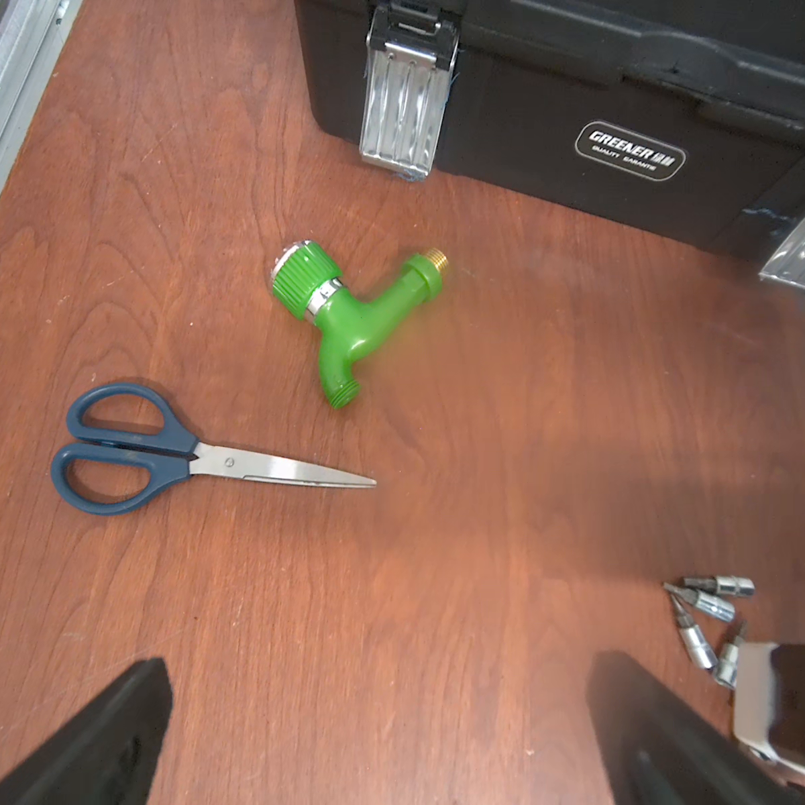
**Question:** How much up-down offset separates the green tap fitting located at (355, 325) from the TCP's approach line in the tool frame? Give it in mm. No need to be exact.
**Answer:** 16 mm up

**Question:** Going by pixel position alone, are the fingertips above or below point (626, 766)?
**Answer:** above

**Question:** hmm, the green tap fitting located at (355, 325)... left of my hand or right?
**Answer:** left

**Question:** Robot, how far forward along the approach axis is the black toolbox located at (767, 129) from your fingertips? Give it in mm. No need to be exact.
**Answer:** 191 mm

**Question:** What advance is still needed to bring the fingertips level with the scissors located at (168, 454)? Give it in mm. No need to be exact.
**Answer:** 147 mm

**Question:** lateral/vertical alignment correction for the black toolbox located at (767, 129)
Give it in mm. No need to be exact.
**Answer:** 186 mm right / 105 mm up

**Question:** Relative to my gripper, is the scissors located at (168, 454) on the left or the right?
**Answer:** left

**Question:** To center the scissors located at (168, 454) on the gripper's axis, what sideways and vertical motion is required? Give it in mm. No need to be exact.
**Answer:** 117 mm left / 40 mm down

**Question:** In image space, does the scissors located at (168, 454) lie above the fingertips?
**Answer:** yes

